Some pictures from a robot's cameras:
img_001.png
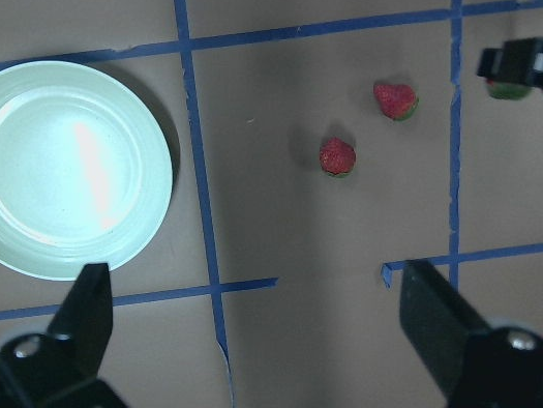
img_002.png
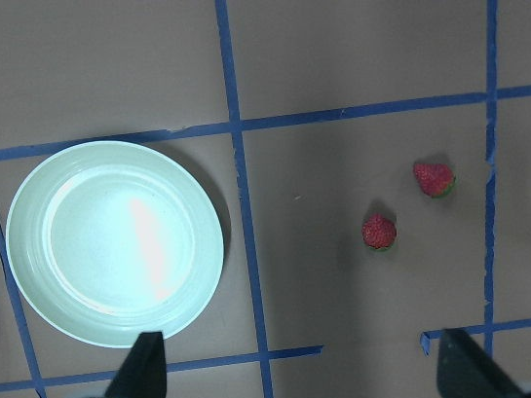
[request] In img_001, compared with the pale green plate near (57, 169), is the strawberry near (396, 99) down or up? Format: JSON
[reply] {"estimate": "up"}
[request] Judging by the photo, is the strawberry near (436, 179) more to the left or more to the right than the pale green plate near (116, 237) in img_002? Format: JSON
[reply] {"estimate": "right"}
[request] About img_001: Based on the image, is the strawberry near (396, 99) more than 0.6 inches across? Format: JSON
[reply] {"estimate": true}
